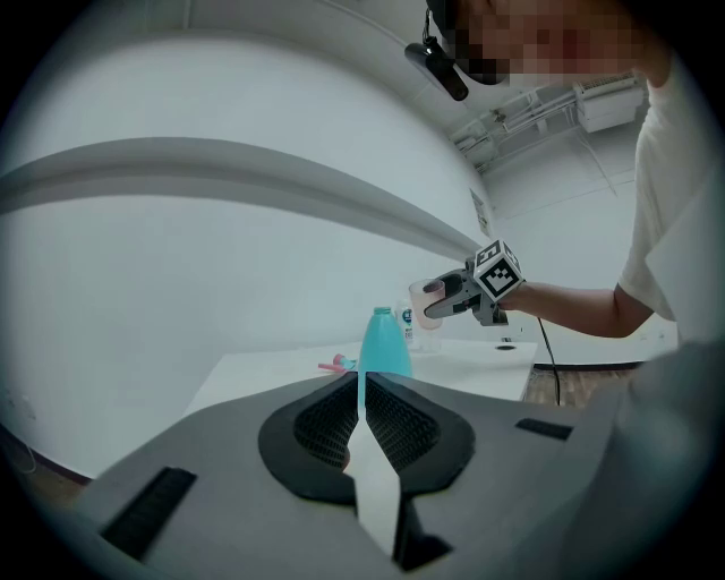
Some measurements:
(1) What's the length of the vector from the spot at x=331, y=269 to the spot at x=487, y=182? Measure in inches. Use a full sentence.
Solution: The straight-line distance between the spot at x=331, y=269 and the spot at x=487, y=182 is 114.3 inches.
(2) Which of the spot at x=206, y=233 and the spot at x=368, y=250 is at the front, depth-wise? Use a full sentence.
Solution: Depth-wise, of the spot at x=206, y=233 and the spot at x=368, y=250, the nearer is the spot at x=206, y=233.
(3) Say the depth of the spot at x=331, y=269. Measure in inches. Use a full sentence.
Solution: The depth of the spot at x=331, y=269 is 30.0 inches.
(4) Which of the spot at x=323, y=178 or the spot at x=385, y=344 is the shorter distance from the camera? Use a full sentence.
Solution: Comparing the spot at x=323, y=178 and the spot at x=385, y=344, the smaller distance from the camera belongs to the spot at x=385, y=344.
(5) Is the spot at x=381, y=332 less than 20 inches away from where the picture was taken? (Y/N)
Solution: Y
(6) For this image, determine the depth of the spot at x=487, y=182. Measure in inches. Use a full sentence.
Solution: From where the picture was taken, the spot at x=487, y=182 is about 81.0 inches away.
